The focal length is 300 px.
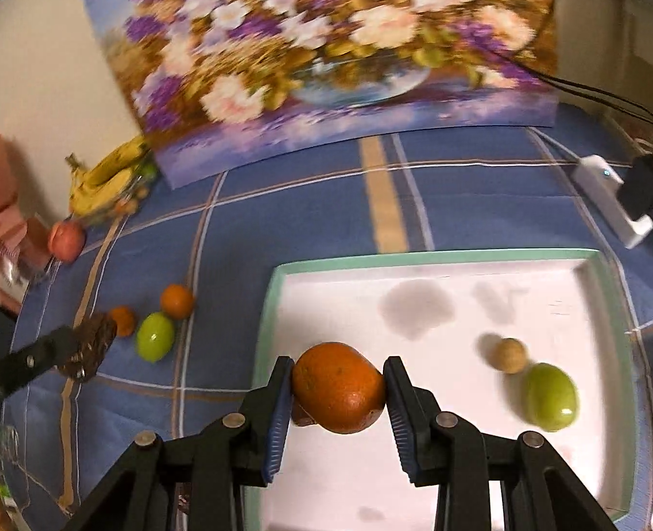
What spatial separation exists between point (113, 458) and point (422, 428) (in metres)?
0.337

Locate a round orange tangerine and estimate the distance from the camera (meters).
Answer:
[338, 387], 0.095 meters

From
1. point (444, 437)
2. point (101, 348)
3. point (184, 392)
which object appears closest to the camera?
point (444, 437)

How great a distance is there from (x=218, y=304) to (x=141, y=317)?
0.368ft

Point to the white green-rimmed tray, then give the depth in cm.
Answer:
(434, 255), 21.7 cm

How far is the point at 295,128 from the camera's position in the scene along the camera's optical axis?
0.349m

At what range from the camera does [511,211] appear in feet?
0.811

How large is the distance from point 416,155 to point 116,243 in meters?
0.445

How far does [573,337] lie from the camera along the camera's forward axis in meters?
0.175

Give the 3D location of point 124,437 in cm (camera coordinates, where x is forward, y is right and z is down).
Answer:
(22.0, -21.7, 17.4)

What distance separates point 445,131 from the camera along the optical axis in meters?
0.333

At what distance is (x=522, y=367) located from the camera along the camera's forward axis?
16.6cm

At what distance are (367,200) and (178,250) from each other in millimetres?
226

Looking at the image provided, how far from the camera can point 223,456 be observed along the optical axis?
0.186 ft

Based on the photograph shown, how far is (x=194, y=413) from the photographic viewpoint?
0.730 ft

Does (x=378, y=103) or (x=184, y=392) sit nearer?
(x=184, y=392)

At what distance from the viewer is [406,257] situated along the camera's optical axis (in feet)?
0.731

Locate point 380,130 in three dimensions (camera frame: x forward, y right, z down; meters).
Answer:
(0.347, 0.067, -0.174)

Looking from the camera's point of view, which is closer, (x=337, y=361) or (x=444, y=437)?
(x=444, y=437)
